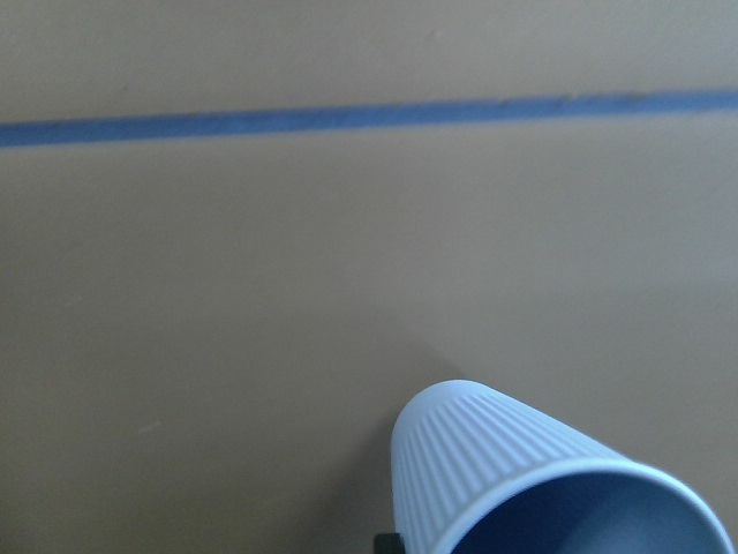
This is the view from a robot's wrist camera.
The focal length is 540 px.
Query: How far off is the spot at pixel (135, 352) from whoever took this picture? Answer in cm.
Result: 22.9 centimetres
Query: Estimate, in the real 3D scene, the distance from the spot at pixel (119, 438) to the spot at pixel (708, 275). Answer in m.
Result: 0.275 metres
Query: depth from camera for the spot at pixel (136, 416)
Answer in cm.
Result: 23.0 centimetres
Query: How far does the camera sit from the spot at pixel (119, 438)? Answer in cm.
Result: 23.0 centimetres
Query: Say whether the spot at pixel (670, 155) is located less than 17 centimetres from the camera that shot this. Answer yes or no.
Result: No
